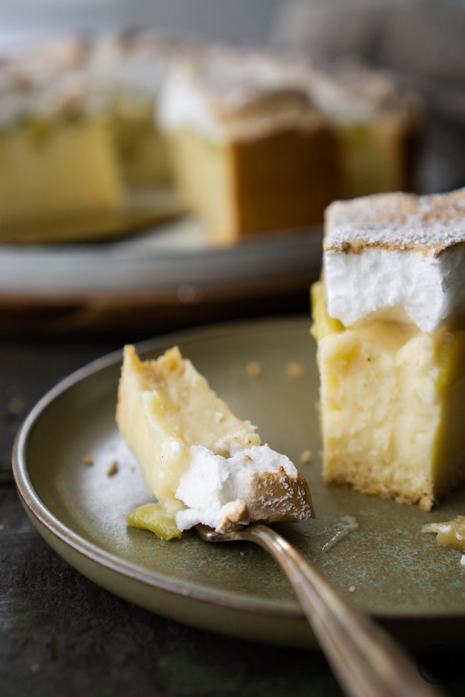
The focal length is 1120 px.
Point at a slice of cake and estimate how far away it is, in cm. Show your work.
Location: (200, 453)
Opposite edges: (122, 376), (271, 521)
Size in the image = sqrt((271 - 122)^2 + (521 - 376)^2) = 208 px
Physical size ≈ 7.0 cm
Distance from the camera = focal length * physical size / size in the image = 1120 * 7.0 / 208 = 37.7 cm
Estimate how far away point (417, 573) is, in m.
0.353
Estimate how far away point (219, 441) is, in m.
0.381
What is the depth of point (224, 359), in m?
0.503
